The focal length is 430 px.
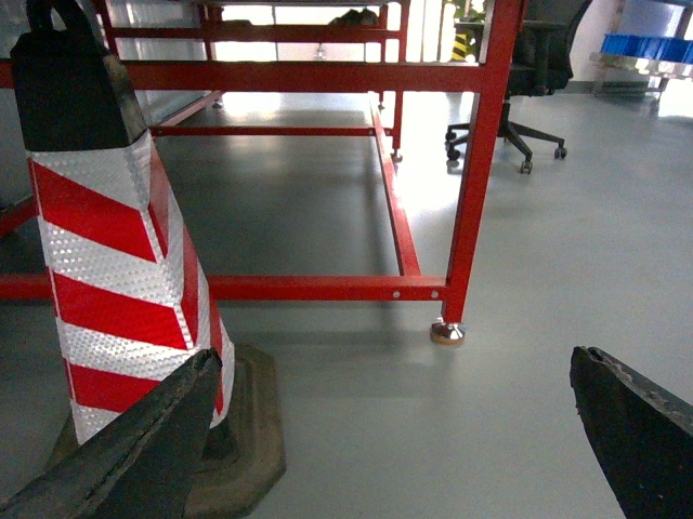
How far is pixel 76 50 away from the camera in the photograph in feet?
1.43

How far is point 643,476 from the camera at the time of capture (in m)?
0.08

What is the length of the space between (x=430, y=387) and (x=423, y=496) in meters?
0.23

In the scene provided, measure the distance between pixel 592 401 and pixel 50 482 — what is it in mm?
100

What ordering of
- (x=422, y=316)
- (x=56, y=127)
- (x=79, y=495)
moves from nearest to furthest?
(x=79, y=495) → (x=56, y=127) → (x=422, y=316)

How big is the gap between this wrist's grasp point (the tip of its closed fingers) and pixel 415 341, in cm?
89.9

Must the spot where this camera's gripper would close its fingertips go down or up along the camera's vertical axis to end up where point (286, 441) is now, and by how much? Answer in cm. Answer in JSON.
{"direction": "down", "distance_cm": 27.5}

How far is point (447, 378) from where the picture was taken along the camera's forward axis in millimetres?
882

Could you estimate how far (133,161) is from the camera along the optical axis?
49.0 cm

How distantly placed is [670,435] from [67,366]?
661 mm

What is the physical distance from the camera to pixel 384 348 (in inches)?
37.72

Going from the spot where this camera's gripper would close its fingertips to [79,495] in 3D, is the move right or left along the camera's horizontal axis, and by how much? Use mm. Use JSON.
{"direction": "left", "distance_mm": 46}

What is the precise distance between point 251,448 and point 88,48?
593 mm

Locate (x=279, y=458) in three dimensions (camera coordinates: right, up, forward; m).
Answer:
(-0.119, -0.307, 0.699)

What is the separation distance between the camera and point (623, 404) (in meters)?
0.08

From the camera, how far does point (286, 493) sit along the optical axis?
669 mm

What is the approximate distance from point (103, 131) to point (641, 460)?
53.5cm

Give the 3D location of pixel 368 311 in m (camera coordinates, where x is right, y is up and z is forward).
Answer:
(0.037, -0.107, 1.073)

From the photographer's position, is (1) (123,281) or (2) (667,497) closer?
(2) (667,497)

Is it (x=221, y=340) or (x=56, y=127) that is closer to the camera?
(x=56, y=127)

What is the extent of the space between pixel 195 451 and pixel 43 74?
0.50m

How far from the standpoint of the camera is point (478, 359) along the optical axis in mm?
929

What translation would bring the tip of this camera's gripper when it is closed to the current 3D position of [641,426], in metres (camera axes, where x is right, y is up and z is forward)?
(0.044, -0.006, -0.021)

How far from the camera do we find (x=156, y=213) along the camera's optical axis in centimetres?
53.4

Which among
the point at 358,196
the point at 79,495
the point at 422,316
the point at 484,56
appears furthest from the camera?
the point at 358,196

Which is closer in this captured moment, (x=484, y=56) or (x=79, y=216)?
(x=79, y=216)

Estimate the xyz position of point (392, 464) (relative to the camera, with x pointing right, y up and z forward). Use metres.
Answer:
(0.064, -0.324, 0.716)
